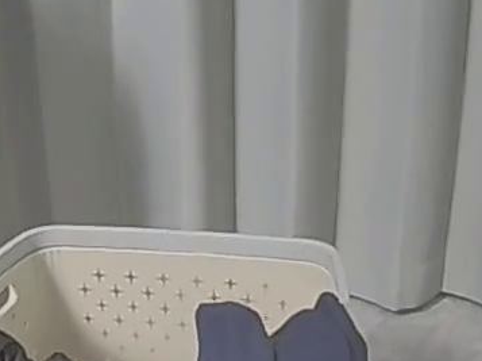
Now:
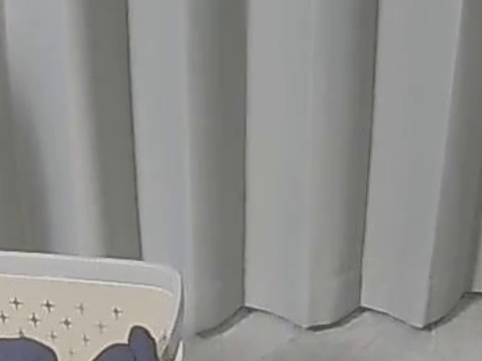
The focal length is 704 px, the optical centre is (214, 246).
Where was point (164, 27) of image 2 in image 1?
[274, 21]
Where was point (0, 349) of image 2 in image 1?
[207, 313]
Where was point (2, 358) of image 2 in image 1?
[209, 321]
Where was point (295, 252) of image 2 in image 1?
[387, 239]
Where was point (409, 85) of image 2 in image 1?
out of view
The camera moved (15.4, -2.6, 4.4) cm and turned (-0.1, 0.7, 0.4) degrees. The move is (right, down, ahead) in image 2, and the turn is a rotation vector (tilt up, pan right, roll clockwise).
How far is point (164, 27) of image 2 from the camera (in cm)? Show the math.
In image 1: (274, 21)
Lens distortion: too large to triangulate
Estimated depth: about 103.5 cm
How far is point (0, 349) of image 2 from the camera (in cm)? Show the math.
In image 1: (207, 313)
Lens distortion: too large to triangulate
Estimated depth: about 54.7 cm
